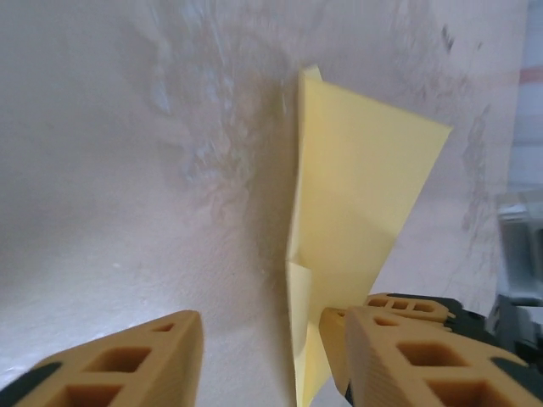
required lateral move for the yellow paper located at (368, 152) ... right
forward distance from the fingertips along the approach axis to the yellow paper located at (368, 152) ... 7.9 centimeters
